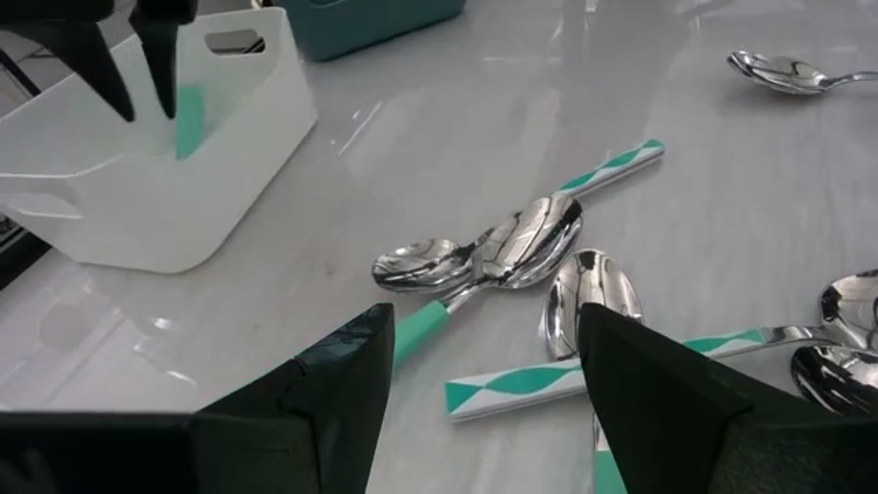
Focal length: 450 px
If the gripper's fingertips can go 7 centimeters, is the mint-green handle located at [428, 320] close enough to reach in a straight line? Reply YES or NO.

NO.

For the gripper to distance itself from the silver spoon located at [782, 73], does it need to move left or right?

left

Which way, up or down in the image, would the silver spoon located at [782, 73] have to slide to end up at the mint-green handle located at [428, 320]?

down

